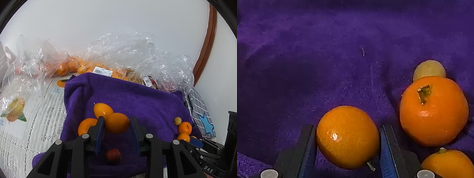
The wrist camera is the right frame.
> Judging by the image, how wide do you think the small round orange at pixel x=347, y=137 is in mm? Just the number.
29
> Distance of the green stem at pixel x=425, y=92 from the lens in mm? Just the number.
122
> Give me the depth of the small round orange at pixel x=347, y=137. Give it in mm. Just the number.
103
